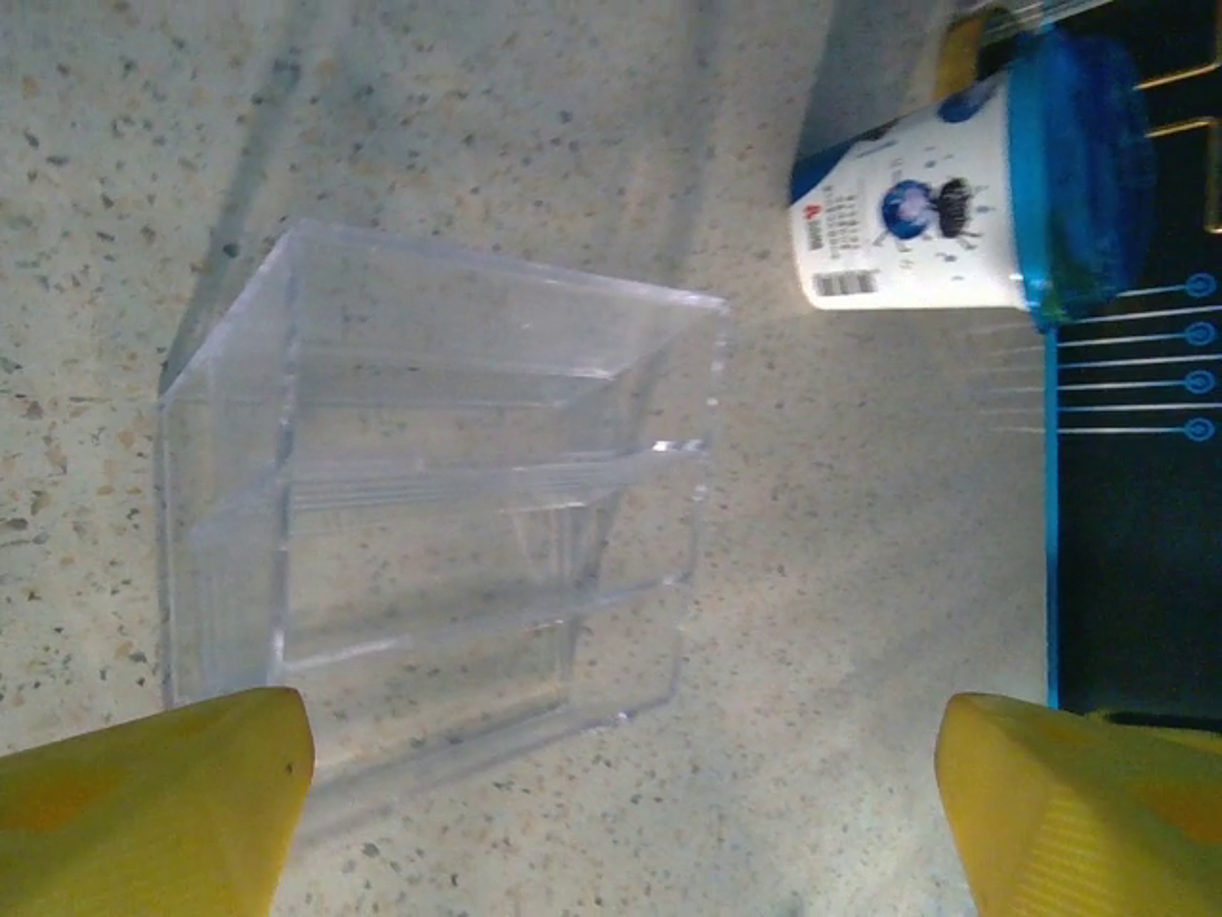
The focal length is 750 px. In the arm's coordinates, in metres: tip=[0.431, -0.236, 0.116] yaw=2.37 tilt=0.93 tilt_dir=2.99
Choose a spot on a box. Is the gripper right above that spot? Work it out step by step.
Box: at (430, 497)
Where the gripper would land: (282, 619)
Gap right in the image ≈ 0.039 m
Gap up in the image ≈ 0.026 m
Image right, in the arm's axes = (cos(yaw), sin(yaw)) = (cos(2.37), sin(2.37)) = (-0.717, 0.697)
Image up, in the arm's axes = (-sin(yaw), cos(yaw)) = (-0.697, -0.717)
Move = gap right * image right + gap up * image up = 0.039 * (-0.717, 0.697) + 0.026 * (-0.697, -0.717) = (-0.046, 0.009) m
Target = tip + move = (0.431, -0.236) + (-0.046, 0.009) = (0.385, -0.227) m
Length of the move = sqrt((-0.046)^2 + 0.009^2) = 0.047 m
Lined up (within 0.02 m)? 0.047 >= 0.02, so no
